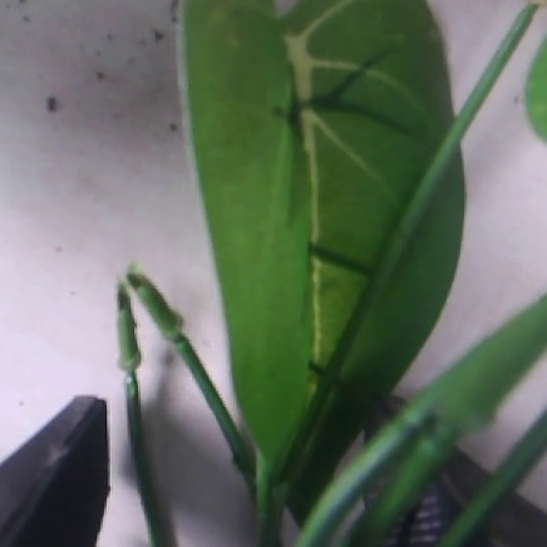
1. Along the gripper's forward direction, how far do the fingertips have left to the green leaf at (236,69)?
6 millimetres
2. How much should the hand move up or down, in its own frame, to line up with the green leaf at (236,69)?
up 68 millimetres
